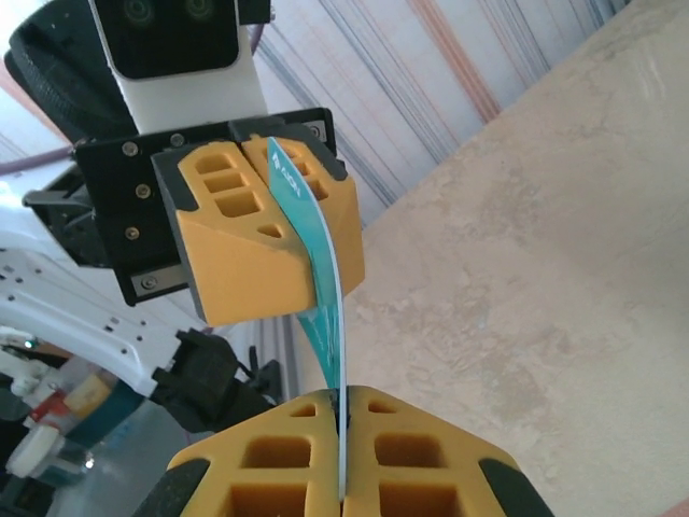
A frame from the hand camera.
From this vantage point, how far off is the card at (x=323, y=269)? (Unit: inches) 4 in
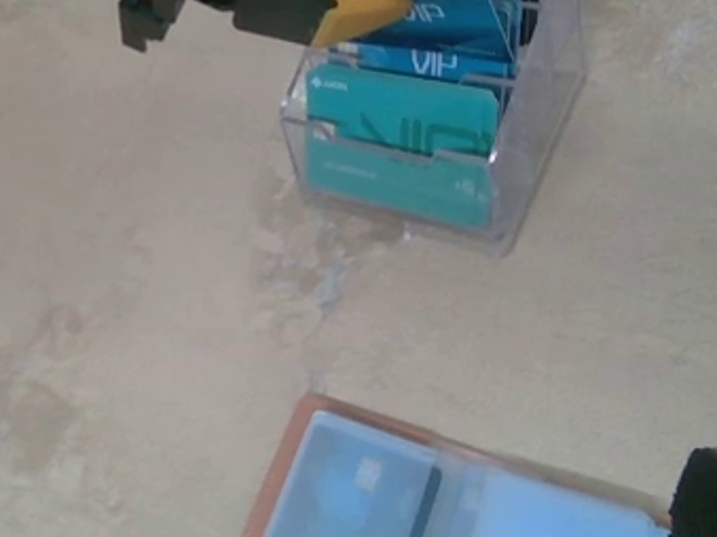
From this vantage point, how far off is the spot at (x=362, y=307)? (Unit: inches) 14 in
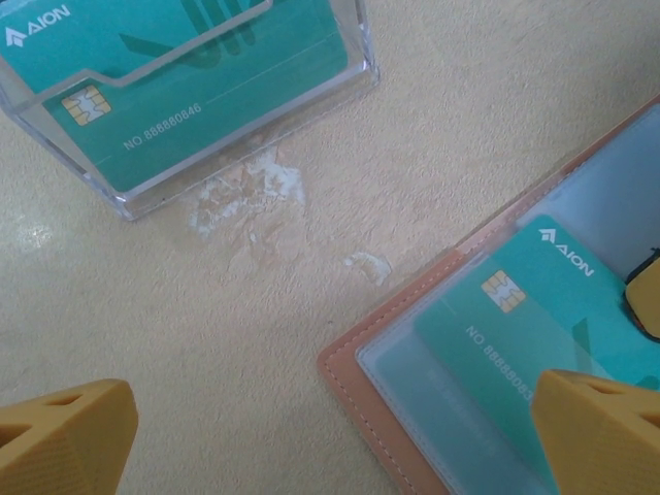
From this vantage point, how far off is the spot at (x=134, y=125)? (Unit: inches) 5 in
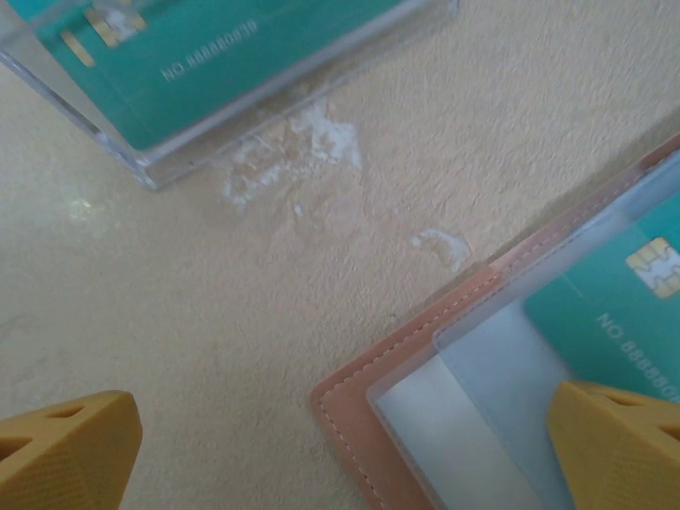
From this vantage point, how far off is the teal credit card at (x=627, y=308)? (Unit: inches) 4 in
